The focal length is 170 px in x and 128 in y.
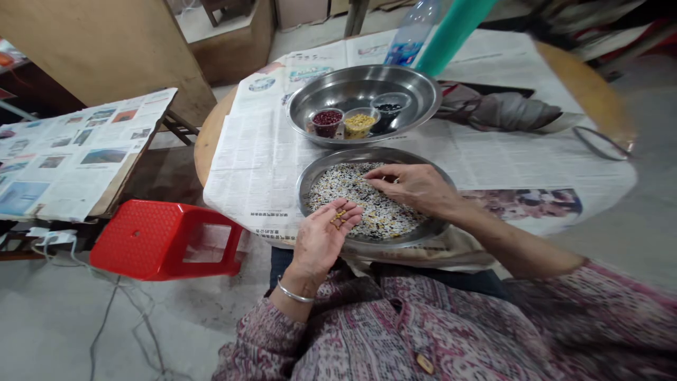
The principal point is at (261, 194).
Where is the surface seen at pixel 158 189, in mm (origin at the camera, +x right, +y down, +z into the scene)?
(-764, -46, 1257)

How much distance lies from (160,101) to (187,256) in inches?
42.81

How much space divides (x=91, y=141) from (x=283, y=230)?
3.751 feet

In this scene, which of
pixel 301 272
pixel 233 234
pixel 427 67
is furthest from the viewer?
pixel 233 234

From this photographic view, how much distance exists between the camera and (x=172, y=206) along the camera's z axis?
56.0 centimetres

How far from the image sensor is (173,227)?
518 millimetres

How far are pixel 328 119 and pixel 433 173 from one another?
0.224 m

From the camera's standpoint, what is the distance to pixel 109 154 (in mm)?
763

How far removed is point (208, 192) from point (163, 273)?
339 millimetres

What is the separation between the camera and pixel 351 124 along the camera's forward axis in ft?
1.122

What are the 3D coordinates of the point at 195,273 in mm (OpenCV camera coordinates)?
(-231, 365, 593)

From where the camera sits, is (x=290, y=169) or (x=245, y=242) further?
(x=245, y=242)

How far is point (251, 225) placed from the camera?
36.9 centimetres

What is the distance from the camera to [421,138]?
1.150 feet

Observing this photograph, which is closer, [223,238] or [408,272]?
[408,272]

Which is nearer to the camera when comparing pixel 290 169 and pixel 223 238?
pixel 290 169

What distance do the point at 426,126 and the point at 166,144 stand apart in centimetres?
172.3

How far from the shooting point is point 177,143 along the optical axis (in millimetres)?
1448

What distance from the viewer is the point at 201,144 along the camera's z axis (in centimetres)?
53.8

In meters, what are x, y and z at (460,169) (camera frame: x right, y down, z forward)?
(0.370, -0.062, 0.315)

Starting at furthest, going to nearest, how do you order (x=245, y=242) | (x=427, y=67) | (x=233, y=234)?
(x=245, y=242)
(x=233, y=234)
(x=427, y=67)

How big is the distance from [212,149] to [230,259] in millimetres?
632

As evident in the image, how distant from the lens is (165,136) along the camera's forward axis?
1.543 meters
